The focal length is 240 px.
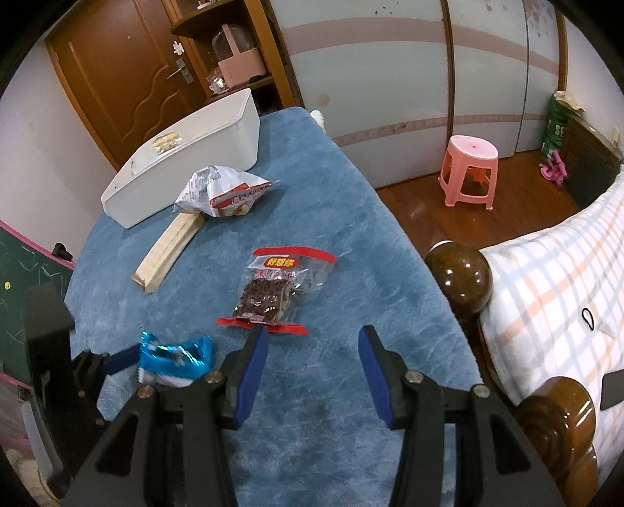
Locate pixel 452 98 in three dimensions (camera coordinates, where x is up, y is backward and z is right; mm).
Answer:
(841, -802, 694)

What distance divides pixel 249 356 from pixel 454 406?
0.082 metres

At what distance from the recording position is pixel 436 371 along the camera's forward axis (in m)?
0.131

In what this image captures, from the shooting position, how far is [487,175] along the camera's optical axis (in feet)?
2.808

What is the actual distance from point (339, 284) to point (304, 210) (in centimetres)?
9.8

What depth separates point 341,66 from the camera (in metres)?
0.659

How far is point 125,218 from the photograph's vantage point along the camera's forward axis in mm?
330

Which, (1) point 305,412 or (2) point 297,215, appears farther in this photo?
(2) point 297,215

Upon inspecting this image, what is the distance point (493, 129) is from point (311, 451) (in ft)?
5.562

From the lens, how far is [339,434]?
0.125 meters

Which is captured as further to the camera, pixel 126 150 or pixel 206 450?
pixel 126 150

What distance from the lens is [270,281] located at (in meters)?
0.186

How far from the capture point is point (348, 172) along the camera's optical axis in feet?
0.869

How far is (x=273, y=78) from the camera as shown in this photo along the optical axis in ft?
2.097

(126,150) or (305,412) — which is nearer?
(305,412)

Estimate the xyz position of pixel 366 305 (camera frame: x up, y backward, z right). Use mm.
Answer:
(-27, -171, 39)

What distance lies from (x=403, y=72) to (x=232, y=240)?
1.028 metres

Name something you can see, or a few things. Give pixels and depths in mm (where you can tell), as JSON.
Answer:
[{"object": "pink stool", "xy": [468, 170]}, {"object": "white bin", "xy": [187, 156], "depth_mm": 274}, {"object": "checked bed", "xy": [562, 281]}]
